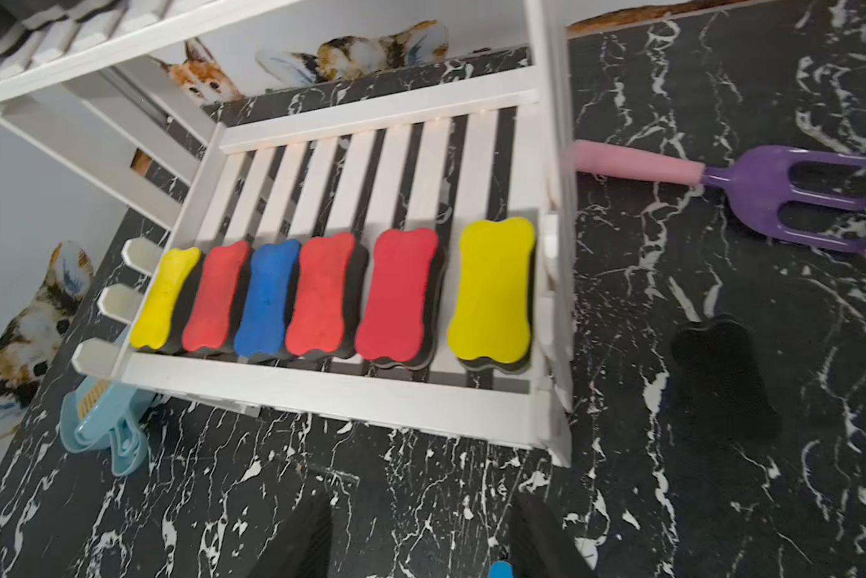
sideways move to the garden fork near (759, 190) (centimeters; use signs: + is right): +25
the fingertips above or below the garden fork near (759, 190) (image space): below
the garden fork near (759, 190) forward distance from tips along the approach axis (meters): 0.24
